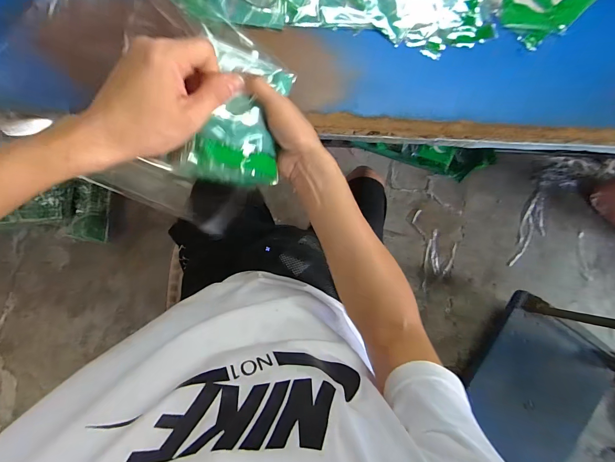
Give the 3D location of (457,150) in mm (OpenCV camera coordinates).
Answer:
(424, -226, 863)

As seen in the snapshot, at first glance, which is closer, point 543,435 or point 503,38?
point 503,38

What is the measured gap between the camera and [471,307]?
1.35m

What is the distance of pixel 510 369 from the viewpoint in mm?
1105

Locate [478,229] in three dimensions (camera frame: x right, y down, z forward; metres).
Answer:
(0.717, -0.008, 1.279)

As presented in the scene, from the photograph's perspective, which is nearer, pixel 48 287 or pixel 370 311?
pixel 370 311

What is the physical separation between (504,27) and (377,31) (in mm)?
205

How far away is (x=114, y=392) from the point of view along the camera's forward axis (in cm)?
27.6

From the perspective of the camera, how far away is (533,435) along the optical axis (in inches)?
41.33

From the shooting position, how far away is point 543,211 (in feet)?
4.45

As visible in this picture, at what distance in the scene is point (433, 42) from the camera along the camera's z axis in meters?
0.46

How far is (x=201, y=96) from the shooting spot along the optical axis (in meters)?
0.26

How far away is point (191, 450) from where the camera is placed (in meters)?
0.22

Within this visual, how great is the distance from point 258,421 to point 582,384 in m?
1.25

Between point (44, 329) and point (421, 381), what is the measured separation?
1.34 m

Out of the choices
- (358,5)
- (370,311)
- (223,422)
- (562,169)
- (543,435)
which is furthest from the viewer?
(562,169)

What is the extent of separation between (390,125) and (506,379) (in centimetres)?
112.8

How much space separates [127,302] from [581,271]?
1.86 meters

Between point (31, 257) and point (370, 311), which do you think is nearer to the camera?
point (370, 311)

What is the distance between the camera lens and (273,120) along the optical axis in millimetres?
345

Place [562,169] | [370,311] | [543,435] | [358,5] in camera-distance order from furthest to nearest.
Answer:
[562,169] > [543,435] > [358,5] > [370,311]

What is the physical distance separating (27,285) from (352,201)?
1.31 metres

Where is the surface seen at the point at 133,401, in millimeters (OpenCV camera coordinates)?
(-153, 149, 268)
